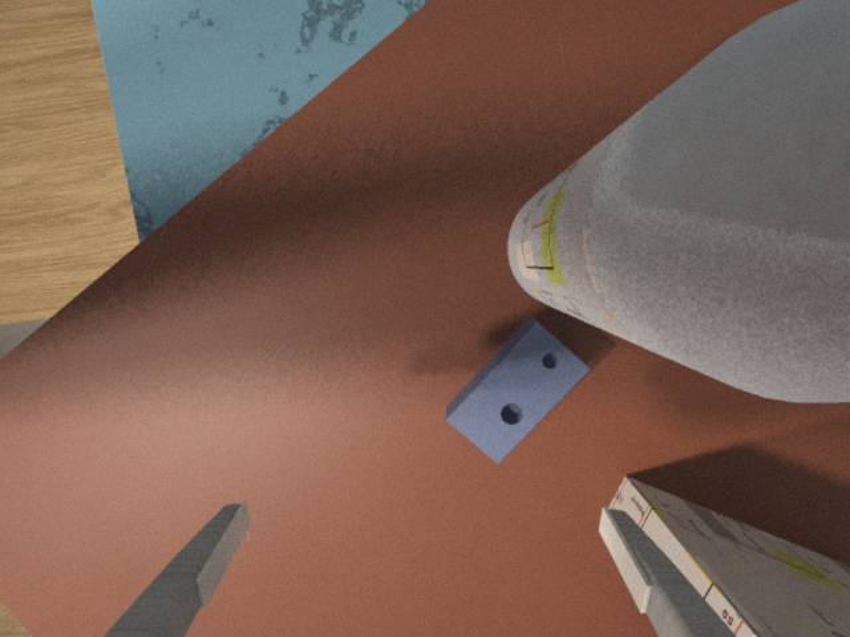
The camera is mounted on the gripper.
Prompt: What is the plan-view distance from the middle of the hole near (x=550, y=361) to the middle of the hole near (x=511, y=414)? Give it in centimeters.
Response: ~2.9 centimeters

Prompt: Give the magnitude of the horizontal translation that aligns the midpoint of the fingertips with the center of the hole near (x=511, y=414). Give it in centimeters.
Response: ~3.5 centimeters

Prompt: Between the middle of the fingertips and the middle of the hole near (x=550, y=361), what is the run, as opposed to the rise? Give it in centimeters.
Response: ~6.0 centimeters

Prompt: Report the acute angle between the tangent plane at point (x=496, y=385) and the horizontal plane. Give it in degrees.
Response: ~0 deg

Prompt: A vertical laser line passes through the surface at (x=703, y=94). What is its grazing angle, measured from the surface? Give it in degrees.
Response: ~23 deg

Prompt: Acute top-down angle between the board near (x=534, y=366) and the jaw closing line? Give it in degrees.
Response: ~50 deg

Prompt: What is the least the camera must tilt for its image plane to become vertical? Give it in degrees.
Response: ~81 deg

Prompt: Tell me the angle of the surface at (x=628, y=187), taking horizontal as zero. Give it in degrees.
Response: ~89 deg

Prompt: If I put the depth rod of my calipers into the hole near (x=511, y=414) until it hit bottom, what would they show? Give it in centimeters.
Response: ~0.9 centimeters

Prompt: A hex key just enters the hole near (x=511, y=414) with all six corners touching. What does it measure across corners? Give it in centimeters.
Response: ~1.0 centimeters

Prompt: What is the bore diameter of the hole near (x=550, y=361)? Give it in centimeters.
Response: ~0.7 centimeters

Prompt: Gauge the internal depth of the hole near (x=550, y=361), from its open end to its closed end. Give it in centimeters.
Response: ~0.6 centimeters

